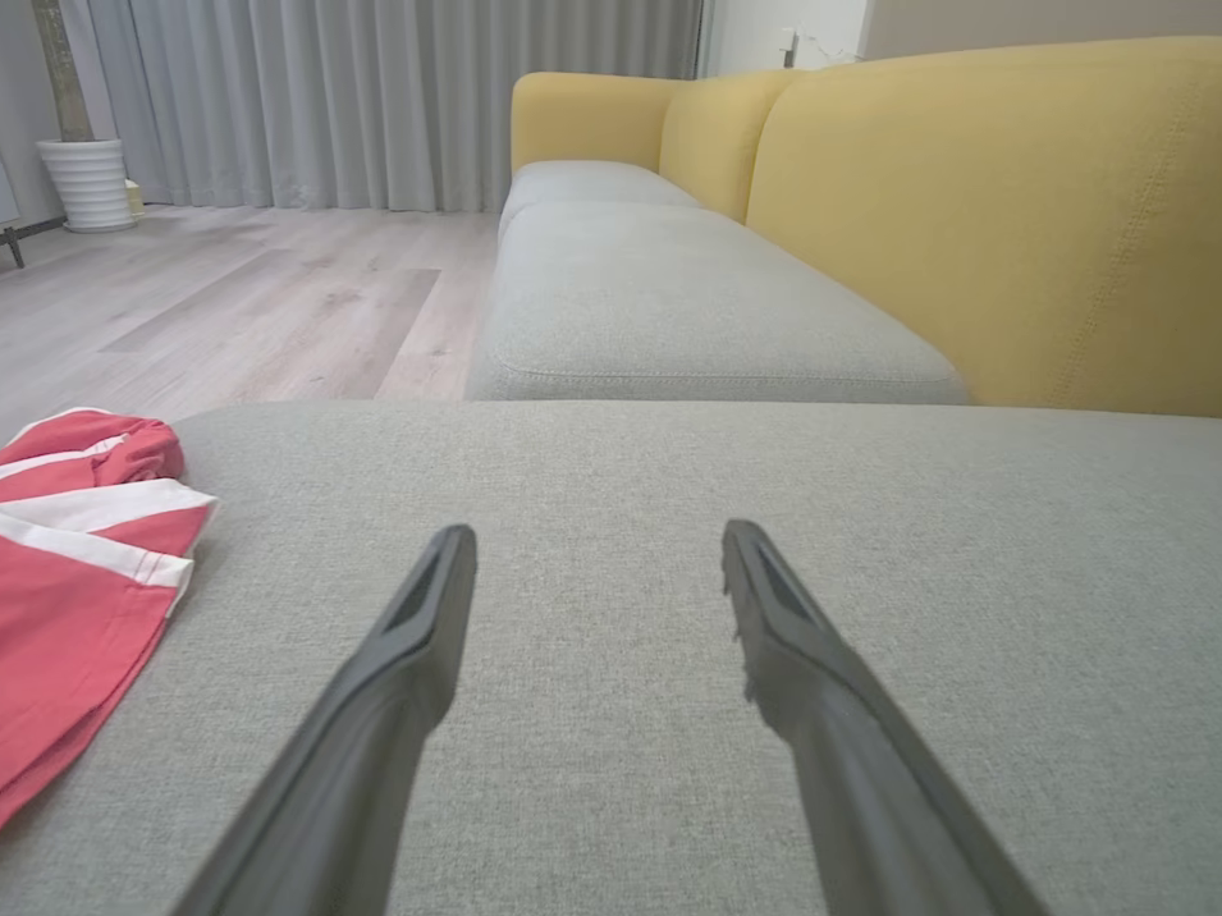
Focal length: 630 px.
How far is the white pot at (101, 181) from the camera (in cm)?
261.0
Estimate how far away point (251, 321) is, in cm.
174.7
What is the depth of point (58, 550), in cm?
25.0
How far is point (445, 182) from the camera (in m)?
3.479
